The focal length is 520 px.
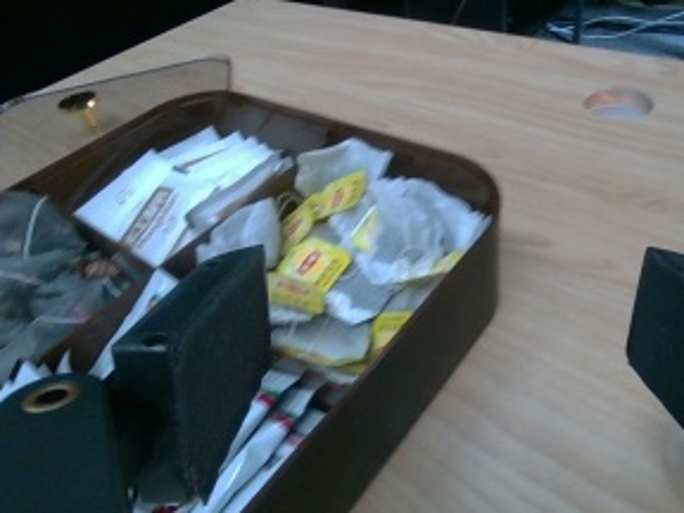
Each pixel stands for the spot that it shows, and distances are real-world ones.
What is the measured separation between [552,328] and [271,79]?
0.382m

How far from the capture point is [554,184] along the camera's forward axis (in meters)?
0.315

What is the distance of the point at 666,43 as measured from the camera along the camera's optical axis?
165.8 cm

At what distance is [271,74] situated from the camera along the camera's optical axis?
20.57 inches

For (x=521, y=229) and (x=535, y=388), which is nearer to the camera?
(x=535, y=388)

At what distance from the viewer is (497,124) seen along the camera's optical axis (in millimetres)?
378

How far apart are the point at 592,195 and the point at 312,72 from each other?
310mm

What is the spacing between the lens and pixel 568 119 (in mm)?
365

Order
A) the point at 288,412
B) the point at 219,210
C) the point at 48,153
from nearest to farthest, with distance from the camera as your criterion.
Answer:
the point at 288,412
the point at 219,210
the point at 48,153

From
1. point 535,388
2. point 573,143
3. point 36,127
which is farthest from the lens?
point 36,127

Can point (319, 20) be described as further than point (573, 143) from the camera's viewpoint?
Yes

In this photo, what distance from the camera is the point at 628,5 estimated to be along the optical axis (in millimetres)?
1903

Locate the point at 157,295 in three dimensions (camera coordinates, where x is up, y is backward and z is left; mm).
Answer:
(-17, -236, 80)

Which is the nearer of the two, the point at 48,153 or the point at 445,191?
the point at 445,191

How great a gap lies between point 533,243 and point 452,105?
6.86 inches

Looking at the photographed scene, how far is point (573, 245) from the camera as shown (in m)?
0.275

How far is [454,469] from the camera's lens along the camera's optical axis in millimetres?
203

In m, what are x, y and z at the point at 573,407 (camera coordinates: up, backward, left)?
(-0.064, -0.209, -0.098)

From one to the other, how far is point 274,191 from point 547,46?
1.071 ft

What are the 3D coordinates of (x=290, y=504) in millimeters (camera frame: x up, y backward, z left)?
(-78, -164, 16)

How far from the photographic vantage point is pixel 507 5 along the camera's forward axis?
152.7 cm

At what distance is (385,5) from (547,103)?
1331 millimetres
